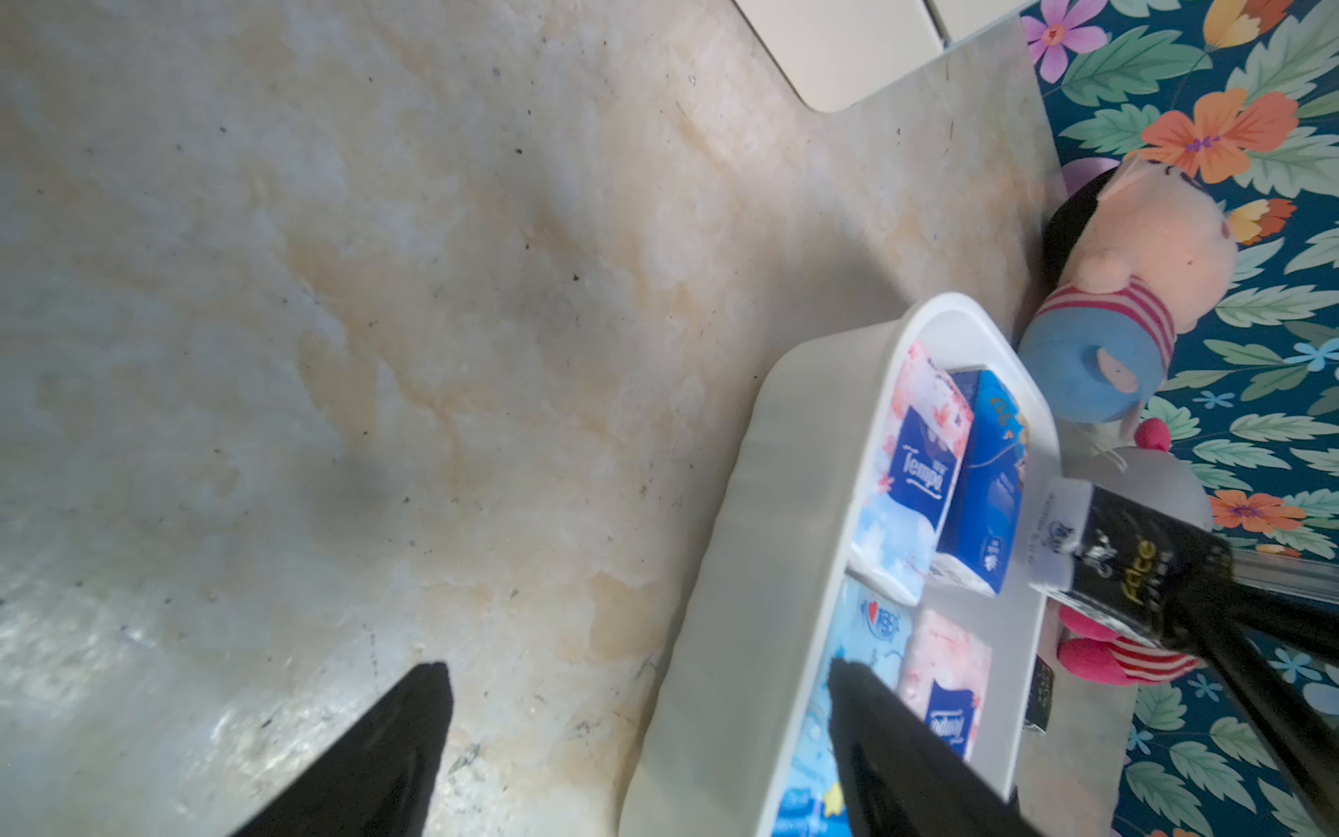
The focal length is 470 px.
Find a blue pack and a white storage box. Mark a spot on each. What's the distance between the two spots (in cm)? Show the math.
Blue pack: at (973, 538), depth ≈ 17.4 cm
White storage box: at (718, 748), depth ≈ 13.7 cm
Difference in the image plane ≈ 11.2 cm
Depth difference = 17.4 - 13.7 = 3.7 cm
Straight-line distance = √(difference in the image plane² + depth difference²) = √(11.2² + 3.7²) = 11.8 cm
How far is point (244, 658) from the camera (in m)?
0.110
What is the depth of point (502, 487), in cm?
14.2
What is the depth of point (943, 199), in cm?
28.1
